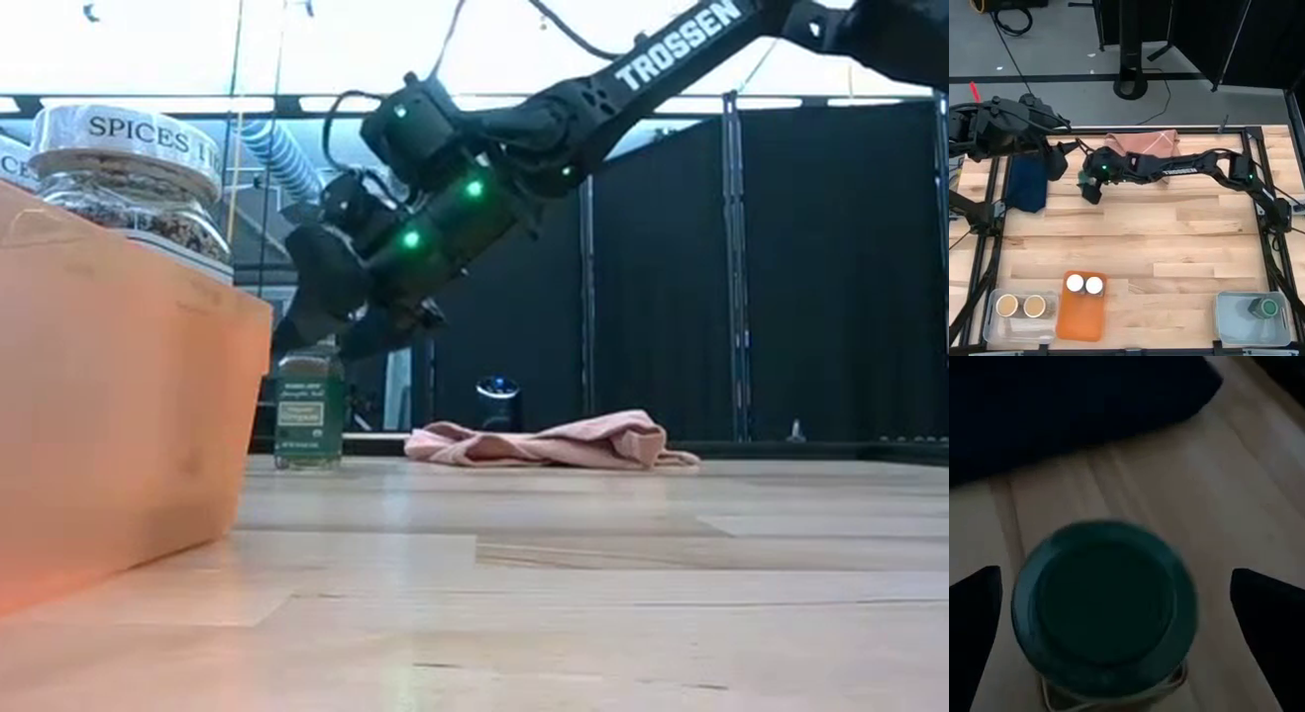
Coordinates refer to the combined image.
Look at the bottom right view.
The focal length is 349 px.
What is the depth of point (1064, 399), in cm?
25.5
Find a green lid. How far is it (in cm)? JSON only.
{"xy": [1103, 599], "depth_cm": 8.5}
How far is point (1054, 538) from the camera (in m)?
0.094
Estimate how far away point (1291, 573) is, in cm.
20.2
